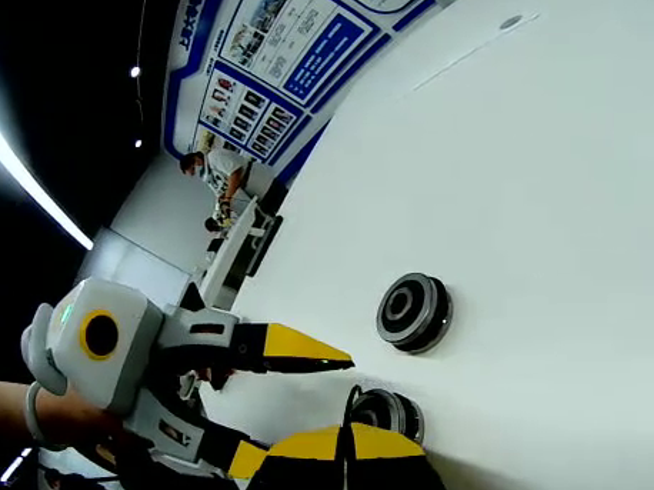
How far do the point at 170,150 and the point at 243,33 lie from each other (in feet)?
8.969

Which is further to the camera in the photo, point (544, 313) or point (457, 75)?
point (457, 75)

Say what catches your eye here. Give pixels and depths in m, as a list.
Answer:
- wheel (386, 415): 0.120 m

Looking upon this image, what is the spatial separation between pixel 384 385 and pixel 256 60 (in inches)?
116.32

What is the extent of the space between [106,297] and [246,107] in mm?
3342

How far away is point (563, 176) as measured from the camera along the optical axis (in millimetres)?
122

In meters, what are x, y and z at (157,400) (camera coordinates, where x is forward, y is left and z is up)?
(0.140, 0.102, -0.087)

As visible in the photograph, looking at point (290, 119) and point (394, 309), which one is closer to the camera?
point (394, 309)

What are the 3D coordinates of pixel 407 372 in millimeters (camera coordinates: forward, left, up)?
(149, -43, -68)

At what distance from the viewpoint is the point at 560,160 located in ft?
0.420

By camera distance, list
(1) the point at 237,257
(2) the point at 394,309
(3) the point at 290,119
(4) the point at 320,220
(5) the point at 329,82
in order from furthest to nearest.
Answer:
(3) the point at 290,119
(5) the point at 329,82
(1) the point at 237,257
(4) the point at 320,220
(2) the point at 394,309

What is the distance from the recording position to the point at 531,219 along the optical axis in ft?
0.427

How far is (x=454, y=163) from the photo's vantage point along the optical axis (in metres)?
0.219

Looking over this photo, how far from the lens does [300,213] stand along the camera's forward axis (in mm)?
565

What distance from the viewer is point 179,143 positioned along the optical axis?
3976 millimetres

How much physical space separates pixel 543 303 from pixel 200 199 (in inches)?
191.78

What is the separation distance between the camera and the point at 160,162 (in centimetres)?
431.7

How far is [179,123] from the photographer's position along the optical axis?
355.0cm
